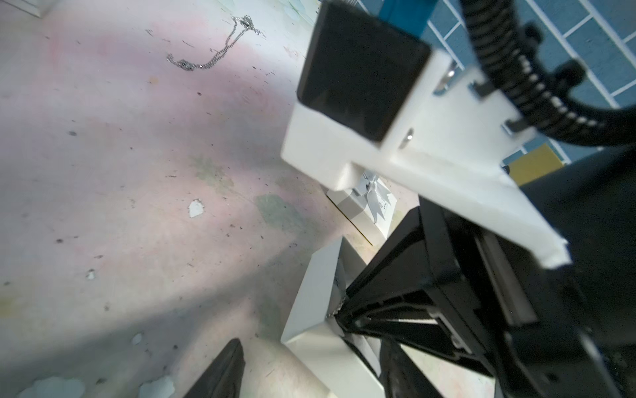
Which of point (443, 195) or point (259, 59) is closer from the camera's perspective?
point (443, 195)

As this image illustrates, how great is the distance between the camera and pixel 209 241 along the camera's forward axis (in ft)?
0.463

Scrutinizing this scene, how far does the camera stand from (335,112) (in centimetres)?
6.8

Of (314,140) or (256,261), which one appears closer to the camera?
(314,140)

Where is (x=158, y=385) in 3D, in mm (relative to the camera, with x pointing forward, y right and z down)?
(101, -69, 73)

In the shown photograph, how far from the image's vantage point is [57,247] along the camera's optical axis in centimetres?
10.1

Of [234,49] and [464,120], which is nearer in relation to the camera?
[464,120]

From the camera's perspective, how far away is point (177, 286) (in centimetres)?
12.1

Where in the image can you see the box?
[309, 285]

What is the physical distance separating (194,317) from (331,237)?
0.401ft

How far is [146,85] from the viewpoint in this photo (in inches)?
6.41

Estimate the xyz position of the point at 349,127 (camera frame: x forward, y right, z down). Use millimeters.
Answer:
(68, 12, -24)

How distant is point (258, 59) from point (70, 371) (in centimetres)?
28.9

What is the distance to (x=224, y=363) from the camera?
78mm

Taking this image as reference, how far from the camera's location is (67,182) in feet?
0.371

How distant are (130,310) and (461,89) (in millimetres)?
156

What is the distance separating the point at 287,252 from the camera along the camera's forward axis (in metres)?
0.172

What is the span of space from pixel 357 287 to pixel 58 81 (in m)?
0.206
